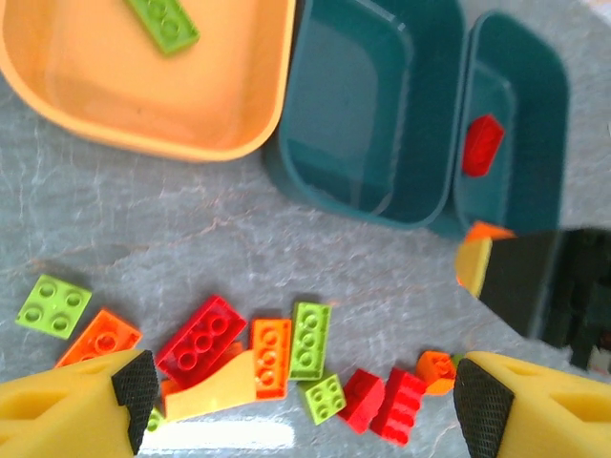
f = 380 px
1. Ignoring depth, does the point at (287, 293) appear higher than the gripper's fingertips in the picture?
yes
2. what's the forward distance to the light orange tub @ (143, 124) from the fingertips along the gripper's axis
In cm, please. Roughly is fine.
21 cm
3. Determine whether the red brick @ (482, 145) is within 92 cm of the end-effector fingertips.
yes
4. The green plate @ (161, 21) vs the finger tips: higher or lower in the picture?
higher
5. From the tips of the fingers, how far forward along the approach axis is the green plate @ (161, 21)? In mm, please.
245 mm
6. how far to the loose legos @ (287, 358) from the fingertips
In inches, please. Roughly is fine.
9 in
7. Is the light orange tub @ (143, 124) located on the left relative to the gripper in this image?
yes
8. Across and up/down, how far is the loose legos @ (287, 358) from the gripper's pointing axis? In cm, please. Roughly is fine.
1 cm left, then 16 cm down
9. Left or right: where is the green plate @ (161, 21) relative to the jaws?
left
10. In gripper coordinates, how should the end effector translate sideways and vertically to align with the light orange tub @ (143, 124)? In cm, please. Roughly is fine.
12 cm left, then 2 cm up
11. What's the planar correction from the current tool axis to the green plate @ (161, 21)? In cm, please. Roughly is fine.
11 cm left, then 9 cm up
